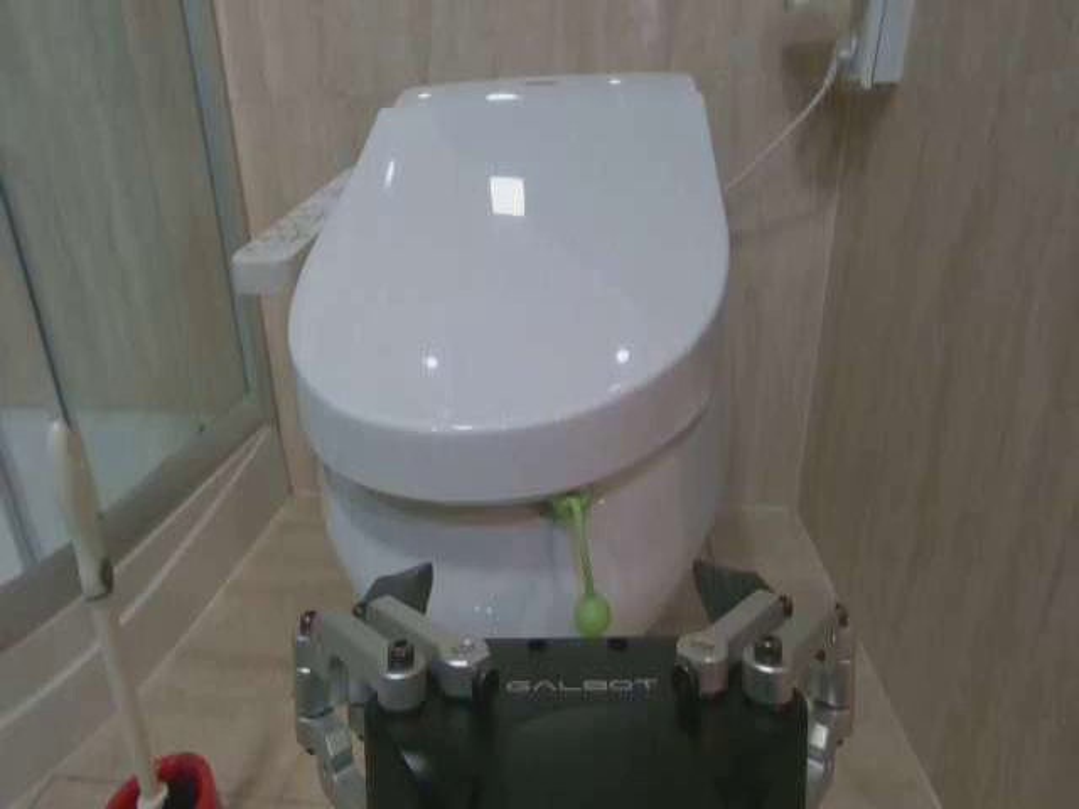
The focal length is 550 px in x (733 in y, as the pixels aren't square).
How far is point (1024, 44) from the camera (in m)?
0.516
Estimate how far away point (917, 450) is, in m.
0.676
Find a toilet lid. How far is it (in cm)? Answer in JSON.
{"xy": [508, 299], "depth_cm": 37.1}
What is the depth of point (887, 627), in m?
0.729
